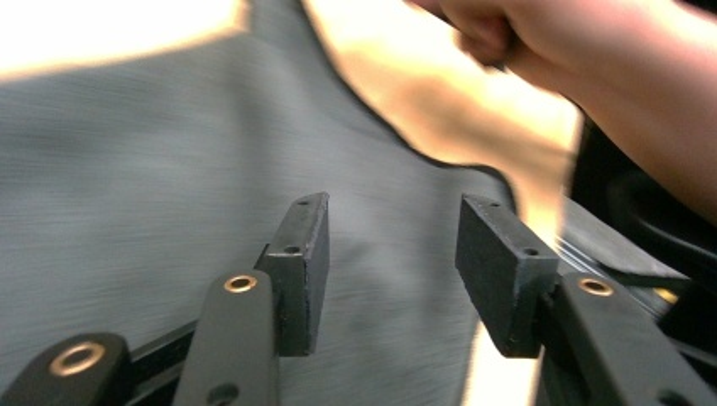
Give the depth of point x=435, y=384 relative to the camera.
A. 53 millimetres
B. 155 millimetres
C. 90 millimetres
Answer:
B. 155 millimetres
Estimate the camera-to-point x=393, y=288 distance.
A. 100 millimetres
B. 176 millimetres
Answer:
B. 176 millimetres
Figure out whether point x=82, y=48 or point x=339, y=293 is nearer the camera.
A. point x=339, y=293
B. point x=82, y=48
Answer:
A. point x=339, y=293
